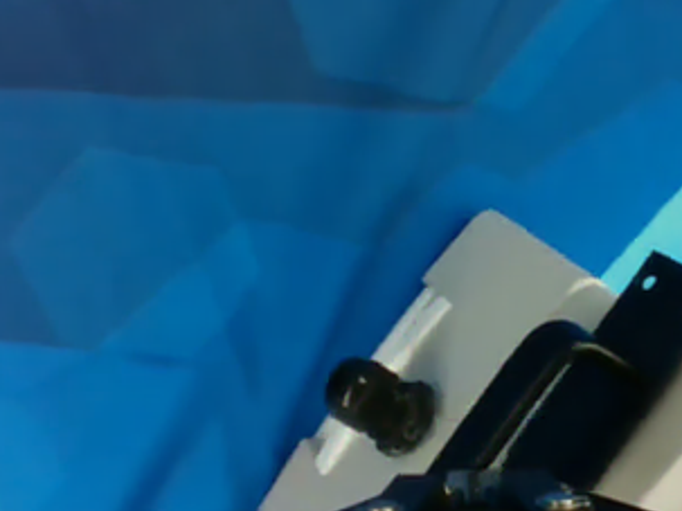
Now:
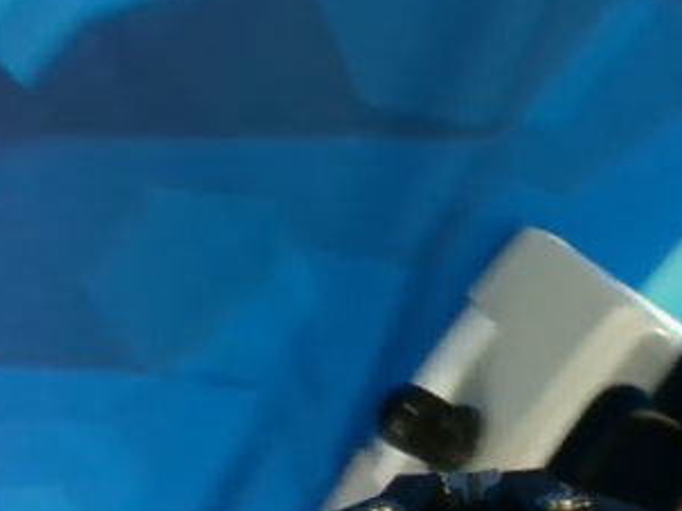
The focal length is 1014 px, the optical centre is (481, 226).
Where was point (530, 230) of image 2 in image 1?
[486, 213]
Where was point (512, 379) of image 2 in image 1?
[467, 356]
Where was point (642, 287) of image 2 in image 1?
[600, 275]
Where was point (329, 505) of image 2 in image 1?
[268, 499]
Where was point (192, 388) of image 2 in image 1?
[126, 367]
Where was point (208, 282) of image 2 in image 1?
[147, 253]
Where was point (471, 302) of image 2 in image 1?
[424, 287]
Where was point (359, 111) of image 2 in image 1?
[313, 78]
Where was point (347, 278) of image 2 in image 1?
[295, 254]
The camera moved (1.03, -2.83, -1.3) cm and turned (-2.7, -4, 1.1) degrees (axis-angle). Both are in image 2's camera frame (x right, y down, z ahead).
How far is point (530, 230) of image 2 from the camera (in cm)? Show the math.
In image 1: (486, 213)
Lens distortion: small
Without the rotation = (486, 213) rotated by (2.7, 4, -1.1) degrees = (556, 164)
Shift in y = 164 − 230 = -66 px
Pixels from centre = 164 − 226 = -62 px
Depth = (focal length × move down − pixels from centre × move ahead) / shift = (1014 × (-2.83) − (-62) × (-1.3)) / (-66) = (-2869.62 − 80.6) / (-66) = -2950.22 / (-66) = 44.7 cm
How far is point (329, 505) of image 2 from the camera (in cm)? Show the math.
In image 1: (268, 499)
Lens distortion: small
Without the rotation = (268, 499) rotated by (2.7, 4, -1.1) degrees = (348, 449)
Shift in y = 449 − 505 = -56 px
Pixels from centre = 449 − 226 = 223 px
Depth = (focal length × move down − pixels from centre × move ahead) / shift = (1014 × (-2.83) − 223 × (-1.3)) / (-56) = (-2869.62 − (-289.9)) / (-56) = -2579.72 / (-56) = 46.1 cm
